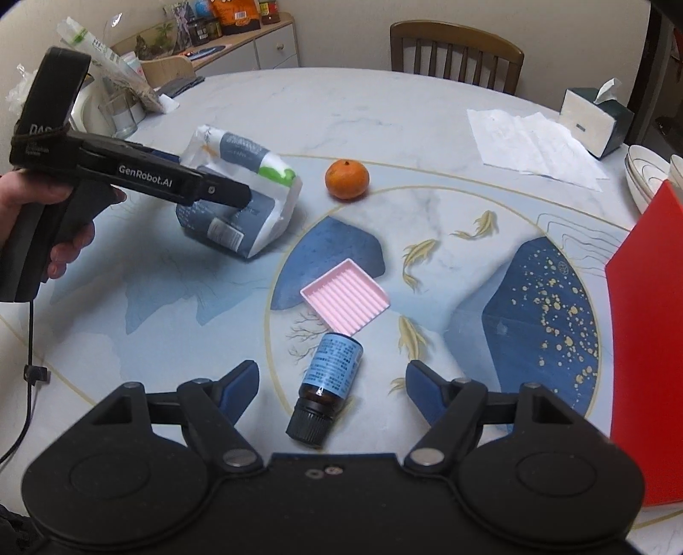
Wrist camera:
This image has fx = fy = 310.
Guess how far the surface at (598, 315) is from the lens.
18.7cm
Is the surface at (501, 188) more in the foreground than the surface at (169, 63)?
yes
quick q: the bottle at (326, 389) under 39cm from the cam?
yes
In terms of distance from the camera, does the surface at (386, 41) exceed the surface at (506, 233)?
yes
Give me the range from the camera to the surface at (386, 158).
29.9cm
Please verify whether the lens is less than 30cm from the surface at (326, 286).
yes
